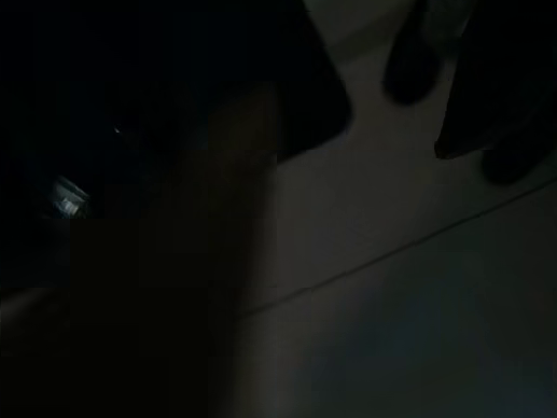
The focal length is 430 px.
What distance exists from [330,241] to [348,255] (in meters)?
0.038

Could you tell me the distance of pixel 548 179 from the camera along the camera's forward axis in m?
0.597

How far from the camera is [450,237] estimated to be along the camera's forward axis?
61.9 cm

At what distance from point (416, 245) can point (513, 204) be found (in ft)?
0.474

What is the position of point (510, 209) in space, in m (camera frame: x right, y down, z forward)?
(0.326, 0.001, 0.601)

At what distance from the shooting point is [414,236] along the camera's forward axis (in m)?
0.626

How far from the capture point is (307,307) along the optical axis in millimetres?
664

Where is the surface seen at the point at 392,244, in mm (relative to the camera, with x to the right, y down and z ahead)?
(170, 52, 638)

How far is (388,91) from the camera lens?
60.1 centimetres

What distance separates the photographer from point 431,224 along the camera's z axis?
0.620 metres

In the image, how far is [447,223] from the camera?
0.614m

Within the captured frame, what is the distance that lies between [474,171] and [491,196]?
42 millimetres

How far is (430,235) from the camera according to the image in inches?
24.35

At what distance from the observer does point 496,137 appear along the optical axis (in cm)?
9.1

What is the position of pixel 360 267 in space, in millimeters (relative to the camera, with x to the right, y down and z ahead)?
(123, 89, 648)
